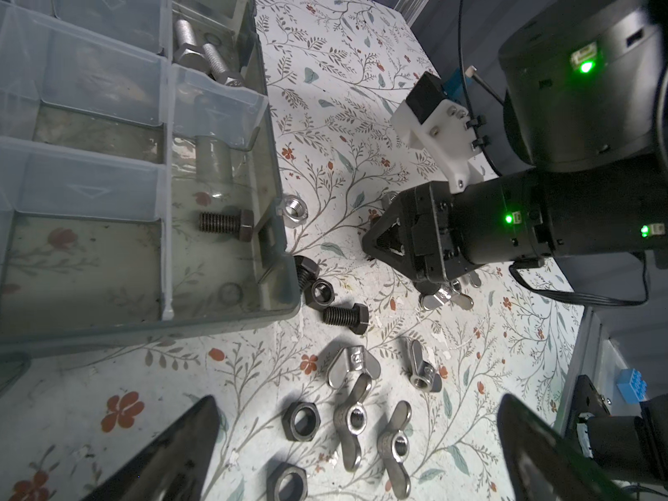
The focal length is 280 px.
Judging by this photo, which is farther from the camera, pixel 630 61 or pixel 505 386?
pixel 505 386

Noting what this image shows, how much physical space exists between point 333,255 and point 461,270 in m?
0.111

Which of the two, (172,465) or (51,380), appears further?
(51,380)

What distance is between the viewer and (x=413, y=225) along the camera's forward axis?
21.3 centimetres

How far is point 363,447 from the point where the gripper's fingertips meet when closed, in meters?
0.138

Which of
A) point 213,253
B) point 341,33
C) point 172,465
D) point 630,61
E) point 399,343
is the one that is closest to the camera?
point 172,465

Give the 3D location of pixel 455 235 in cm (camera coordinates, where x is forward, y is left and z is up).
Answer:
(20.1, -9.1, 1.0)

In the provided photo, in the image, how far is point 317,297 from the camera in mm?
220

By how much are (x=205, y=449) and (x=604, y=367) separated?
654mm

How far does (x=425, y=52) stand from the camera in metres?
0.647

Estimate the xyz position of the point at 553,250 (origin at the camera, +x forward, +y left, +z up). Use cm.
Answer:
(16.5, -13.9, 0.0)

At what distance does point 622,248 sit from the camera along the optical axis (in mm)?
139

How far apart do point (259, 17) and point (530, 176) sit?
34.9 centimetres

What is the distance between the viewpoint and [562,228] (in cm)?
15.5

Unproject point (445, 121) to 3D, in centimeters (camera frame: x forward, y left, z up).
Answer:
(21.5, -8.9, 9.5)

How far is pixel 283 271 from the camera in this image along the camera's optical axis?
185 mm

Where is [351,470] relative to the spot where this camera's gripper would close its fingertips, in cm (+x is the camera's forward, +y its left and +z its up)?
(8.0, -0.4, -7.7)

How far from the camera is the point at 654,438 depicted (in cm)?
27.1

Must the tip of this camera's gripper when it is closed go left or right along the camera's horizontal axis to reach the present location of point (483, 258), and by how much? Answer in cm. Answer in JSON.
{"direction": "right", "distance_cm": 10.2}

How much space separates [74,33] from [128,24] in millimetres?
86

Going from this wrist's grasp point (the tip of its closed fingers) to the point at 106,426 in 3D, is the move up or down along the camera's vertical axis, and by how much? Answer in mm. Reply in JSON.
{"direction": "down", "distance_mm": 30}

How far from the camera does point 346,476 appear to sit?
19.0cm

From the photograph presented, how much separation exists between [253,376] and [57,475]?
0.089m

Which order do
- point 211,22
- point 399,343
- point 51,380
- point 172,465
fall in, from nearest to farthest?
point 172,465 < point 51,380 < point 399,343 < point 211,22

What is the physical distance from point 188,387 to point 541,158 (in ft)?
0.745

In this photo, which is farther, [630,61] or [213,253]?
[213,253]

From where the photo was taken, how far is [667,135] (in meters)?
0.109
